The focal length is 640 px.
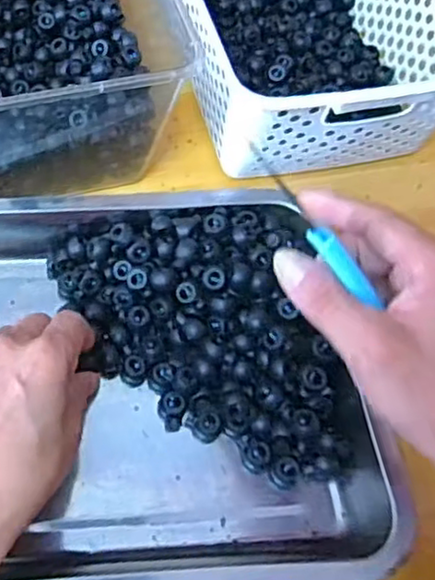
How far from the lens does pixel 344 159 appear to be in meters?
0.515

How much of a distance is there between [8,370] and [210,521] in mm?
161

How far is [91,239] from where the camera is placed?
1.459 feet

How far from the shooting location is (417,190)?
56.2cm

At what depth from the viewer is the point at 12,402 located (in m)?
0.332

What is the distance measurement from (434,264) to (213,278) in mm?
155

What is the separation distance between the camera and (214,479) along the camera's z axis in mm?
428

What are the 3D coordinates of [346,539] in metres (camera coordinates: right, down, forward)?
(0.070, 0.140, 0.421)

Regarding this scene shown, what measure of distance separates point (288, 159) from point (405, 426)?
251 millimetres

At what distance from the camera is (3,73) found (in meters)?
0.495

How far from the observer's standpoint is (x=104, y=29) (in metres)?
0.491

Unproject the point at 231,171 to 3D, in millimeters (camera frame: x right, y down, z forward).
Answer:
(10, -96, 514)

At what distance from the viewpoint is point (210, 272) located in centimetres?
43.3

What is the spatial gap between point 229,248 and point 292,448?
0.131m

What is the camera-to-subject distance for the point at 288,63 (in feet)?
1.807

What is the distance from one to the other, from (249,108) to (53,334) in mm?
210

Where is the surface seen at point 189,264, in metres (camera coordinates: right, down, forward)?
(-0.020, -0.019, 0.438)

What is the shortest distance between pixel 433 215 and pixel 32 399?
375 mm
